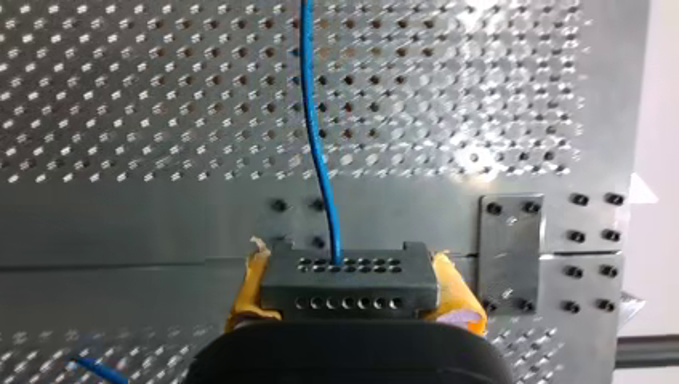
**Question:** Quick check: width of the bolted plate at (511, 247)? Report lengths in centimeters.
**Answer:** I'd estimate 4.9 cm.

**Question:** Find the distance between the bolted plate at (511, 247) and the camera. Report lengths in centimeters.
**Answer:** Roughly 39.0 cm from the viewpoint.

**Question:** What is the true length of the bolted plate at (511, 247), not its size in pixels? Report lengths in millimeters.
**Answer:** close to 100 mm

